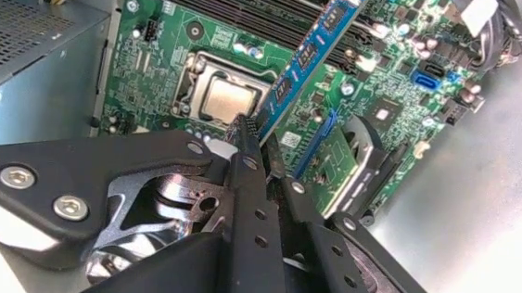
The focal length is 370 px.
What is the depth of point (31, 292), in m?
0.068
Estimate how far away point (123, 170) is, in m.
0.093
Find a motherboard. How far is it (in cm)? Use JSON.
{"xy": [218, 19], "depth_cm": 24.0}
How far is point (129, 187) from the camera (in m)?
0.098
